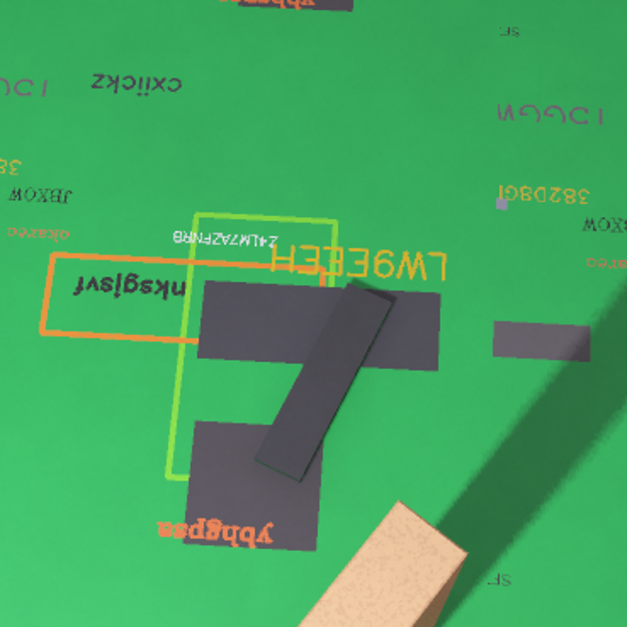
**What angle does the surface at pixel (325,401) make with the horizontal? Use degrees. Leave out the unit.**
0

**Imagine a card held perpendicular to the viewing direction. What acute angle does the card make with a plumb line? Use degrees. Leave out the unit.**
69

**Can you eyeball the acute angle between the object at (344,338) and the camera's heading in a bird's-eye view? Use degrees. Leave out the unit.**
31

